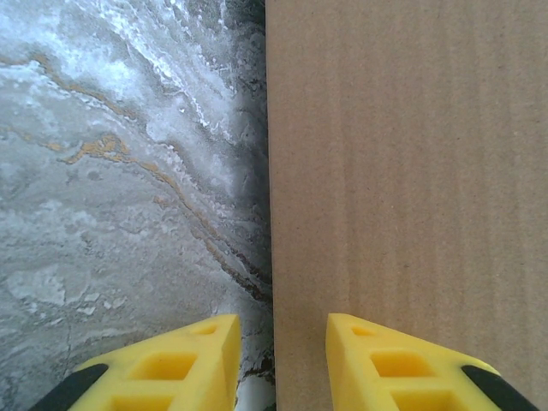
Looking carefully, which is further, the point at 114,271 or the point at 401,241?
the point at 401,241

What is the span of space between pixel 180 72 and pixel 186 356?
0.252ft

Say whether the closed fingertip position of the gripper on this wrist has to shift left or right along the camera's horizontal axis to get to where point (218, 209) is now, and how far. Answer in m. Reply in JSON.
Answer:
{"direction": "left", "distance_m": 0.020}

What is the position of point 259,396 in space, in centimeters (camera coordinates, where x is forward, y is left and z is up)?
(11.2, 0.6, -6.4)

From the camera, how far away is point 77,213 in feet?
0.246

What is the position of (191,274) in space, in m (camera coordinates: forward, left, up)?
(0.096, 0.025, -0.020)

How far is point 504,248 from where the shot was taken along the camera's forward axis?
0.104 metres

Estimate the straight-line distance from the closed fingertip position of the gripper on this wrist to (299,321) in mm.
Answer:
12

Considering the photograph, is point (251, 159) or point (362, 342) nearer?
point (362, 342)

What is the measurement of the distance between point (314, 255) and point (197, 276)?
3.6cm

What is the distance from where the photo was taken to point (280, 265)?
4.16 inches

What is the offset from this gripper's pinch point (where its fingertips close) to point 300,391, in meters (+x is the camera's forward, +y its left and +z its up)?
(0.012, -0.006, -0.023)

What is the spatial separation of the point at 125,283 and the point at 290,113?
70mm

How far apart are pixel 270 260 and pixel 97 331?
60 millimetres

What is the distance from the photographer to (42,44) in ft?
0.237

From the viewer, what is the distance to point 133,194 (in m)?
0.085

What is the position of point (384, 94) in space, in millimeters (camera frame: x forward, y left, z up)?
(108, -34, 36)

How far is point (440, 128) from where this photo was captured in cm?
10.8

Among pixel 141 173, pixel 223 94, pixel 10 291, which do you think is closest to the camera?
pixel 10 291

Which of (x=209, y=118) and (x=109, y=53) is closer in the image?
(x=109, y=53)

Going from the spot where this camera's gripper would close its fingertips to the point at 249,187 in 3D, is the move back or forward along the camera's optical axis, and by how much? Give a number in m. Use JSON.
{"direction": "forward", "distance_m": 0.023}

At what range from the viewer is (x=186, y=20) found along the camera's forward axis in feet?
0.332

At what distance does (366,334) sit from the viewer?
7.7cm

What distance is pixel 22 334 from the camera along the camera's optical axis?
0.066 meters

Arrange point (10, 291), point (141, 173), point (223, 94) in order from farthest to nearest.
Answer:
point (223, 94), point (141, 173), point (10, 291)

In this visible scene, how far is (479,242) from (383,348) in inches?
2.28

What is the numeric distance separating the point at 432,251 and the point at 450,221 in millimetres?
11
